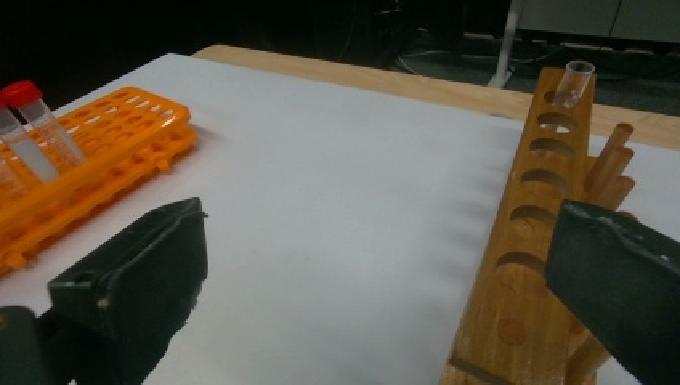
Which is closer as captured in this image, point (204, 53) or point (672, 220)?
point (672, 220)

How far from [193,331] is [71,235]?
0.17 metres

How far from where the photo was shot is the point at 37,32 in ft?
2.69

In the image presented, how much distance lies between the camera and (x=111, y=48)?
39.08 inches

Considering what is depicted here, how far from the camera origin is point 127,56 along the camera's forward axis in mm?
1043

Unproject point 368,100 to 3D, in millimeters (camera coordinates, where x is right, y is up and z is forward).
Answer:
(35, 112, 420)

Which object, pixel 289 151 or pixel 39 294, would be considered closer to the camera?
pixel 39 294

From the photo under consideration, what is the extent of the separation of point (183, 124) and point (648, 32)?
166.8 cm

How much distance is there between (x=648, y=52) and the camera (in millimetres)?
1617

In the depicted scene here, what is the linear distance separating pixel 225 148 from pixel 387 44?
1634 mm

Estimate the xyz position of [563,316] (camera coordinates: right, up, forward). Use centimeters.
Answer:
(8.3, -4.6, 12.8)

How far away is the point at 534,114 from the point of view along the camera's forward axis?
8.64 inches

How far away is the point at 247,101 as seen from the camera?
1.473 feet

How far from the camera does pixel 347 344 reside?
214mm

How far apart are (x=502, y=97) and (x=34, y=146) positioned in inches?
18.78

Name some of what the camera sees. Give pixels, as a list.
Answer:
- short clear tube (576,79)

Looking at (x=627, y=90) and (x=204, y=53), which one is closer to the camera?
(x=204, y=53)

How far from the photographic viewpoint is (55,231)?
0.29 metres
